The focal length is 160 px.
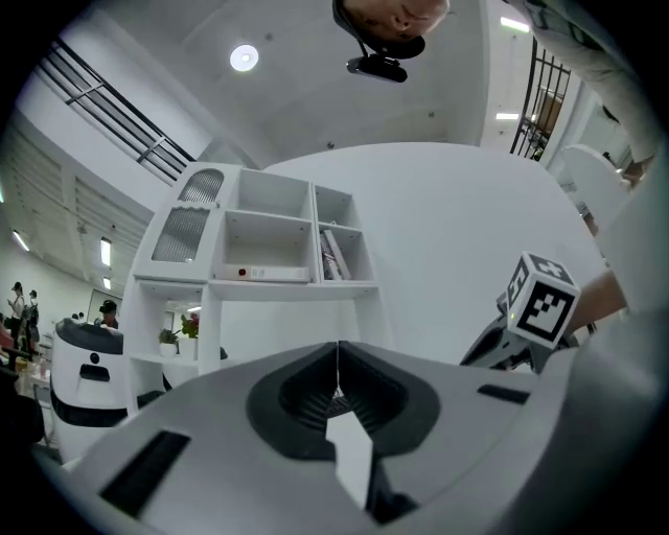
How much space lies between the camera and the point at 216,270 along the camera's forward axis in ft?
1.590

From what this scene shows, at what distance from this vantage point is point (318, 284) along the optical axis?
0.607 m

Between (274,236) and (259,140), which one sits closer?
(274,236)

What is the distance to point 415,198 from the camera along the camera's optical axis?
42.85 inches

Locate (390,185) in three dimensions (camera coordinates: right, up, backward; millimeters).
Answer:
(465, 701, -1217)

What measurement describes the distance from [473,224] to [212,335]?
1546 millimetres

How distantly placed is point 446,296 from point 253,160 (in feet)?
14.064

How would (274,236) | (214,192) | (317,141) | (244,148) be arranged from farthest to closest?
(317,141) → (244,148) → (274,236) → (214,192)

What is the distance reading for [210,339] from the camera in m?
0.431

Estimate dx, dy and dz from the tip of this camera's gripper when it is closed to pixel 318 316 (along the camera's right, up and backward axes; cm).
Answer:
(-13.0, -28.4, -93.8)

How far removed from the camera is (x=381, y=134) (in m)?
3.439

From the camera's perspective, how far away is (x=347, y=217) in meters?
1.002

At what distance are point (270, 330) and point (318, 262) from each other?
0.828 m

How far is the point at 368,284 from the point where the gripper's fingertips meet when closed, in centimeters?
61.9

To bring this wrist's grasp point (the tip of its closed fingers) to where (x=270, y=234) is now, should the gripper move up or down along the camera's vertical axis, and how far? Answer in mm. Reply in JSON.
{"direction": "up", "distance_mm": 219}

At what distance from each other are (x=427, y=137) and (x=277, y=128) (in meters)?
4.148

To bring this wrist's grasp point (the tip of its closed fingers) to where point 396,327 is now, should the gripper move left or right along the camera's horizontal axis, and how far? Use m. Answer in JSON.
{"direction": "right", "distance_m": 0.344}

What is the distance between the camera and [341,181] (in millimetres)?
1447

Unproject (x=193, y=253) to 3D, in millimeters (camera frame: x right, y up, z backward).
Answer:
(-496, 48, -437)

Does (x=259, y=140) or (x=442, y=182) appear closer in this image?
(x=442, y=182)

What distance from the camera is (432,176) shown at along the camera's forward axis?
1102 mm

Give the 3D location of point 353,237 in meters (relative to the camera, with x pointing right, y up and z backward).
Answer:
(0.102, 0.169, -0.886)

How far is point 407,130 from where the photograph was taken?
3283 millimetres

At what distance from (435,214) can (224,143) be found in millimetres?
4175

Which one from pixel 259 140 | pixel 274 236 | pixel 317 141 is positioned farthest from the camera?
pixel 317 141

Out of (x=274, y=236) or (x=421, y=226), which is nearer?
(x=274, y=236)

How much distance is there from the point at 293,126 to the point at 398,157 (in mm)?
3516
